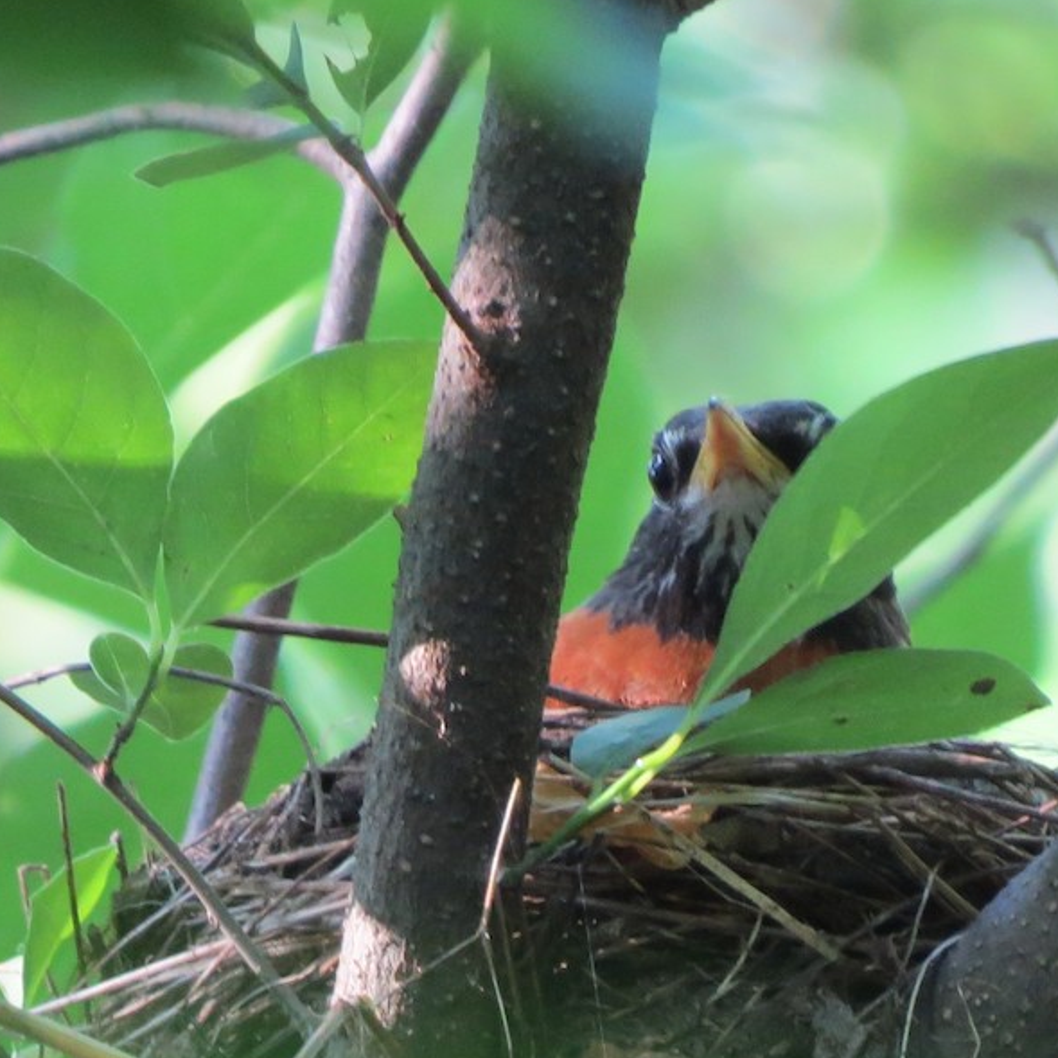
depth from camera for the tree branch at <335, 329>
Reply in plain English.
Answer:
Close to 58.7 centimetres.
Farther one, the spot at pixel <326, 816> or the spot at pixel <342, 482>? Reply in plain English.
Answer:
The spot at pixel <326, 816> is more distant.
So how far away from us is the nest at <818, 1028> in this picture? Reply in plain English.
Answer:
Around 48.5 centimetres.
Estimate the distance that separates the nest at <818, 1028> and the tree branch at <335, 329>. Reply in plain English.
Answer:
The distance is about 17.7 centimetres.
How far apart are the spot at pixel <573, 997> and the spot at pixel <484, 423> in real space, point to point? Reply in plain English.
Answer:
approx 10.3 centimetres
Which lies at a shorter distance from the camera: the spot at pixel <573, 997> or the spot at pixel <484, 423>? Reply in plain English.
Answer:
The spot at pixel <484, 423>, I think.
